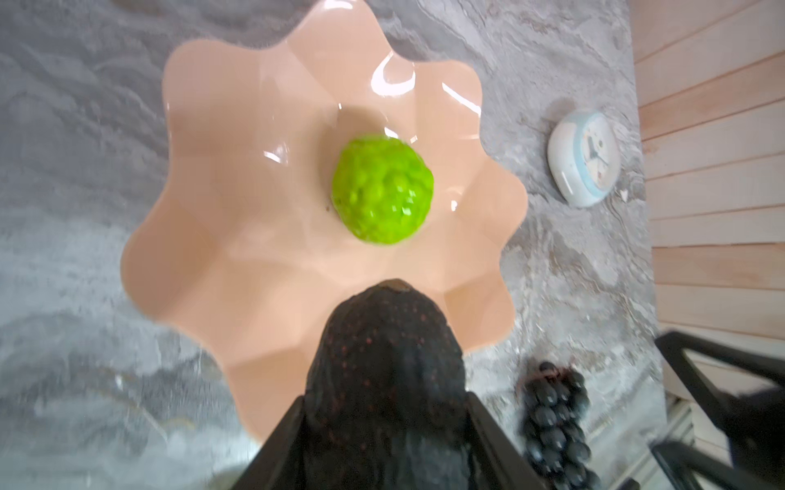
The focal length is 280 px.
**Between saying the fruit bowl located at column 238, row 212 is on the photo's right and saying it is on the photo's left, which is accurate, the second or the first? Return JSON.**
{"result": "the second"}

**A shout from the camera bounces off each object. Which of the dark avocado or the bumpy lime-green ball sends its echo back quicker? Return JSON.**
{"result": "the dark avocado"}

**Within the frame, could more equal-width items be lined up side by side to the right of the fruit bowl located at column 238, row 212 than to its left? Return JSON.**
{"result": "yes"}

